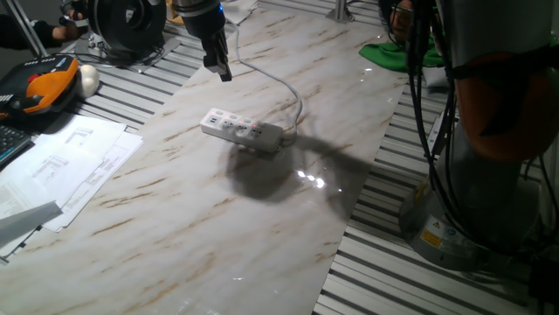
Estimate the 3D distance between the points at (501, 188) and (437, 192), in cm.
10.0
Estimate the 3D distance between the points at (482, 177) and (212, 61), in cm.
51.0
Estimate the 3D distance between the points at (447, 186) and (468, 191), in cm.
3.3
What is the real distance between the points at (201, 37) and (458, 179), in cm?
51.5
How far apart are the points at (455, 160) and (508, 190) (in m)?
0.094
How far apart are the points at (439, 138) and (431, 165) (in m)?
0.051
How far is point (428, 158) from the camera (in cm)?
73.5
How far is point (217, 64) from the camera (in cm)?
75.7
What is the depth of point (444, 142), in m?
0.706
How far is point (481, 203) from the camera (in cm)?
66.1
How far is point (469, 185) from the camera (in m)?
0.664
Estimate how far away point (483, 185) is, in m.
0.658
